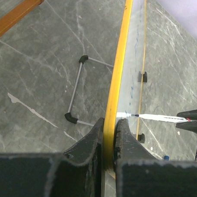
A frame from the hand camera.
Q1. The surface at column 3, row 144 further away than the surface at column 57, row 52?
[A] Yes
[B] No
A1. B

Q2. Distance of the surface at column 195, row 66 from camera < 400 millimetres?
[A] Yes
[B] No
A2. B

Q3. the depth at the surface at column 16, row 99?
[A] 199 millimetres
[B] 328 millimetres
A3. B

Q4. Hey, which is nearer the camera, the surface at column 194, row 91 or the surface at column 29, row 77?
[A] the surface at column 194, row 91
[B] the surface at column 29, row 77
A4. B

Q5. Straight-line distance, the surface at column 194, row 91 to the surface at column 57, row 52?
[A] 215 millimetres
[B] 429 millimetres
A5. B

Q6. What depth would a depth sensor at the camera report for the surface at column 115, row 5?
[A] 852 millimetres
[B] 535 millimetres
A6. B

